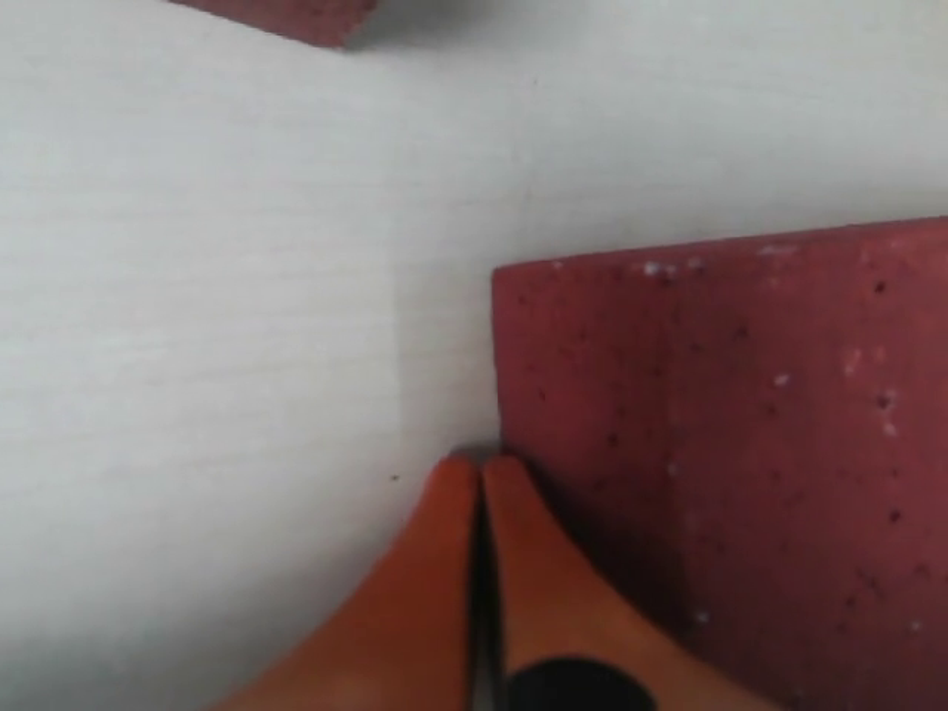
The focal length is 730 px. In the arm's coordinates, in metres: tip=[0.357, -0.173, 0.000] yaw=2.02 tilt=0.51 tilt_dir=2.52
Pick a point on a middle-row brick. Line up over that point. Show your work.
Middle-row brick: at (710, 446)
Going straight down, the gripper lands at: (482, 516)
Error right in the image ≈ 0.007 m
Error up in the image ≈ 0.022 m
Image right, in the arm's axes = (cos(yaw), sin(yaw)) = (cos(2.02), sin(2.02)) = (-0.434, 0.901)
Image up, in the arm's axes = (-sin(yaw), cos(yaw)) = (-0.901, -0.434)
Move = error right · image right + error up · image up = 0.007 · (-0.434, 0.901) + 0.022 · (-0.901, -0.434) = (-0.023, -0.003) m
Target = tip + move = (0.357, -0.173) + (-0.023, -0.003) = (0.334, -0.176) m
Distance to move = √((-0.023)² + (-0.003)²) = 0.023 m
Lined up before the move (within 0.02 m)? 0.023 ≥ 0.02, so no
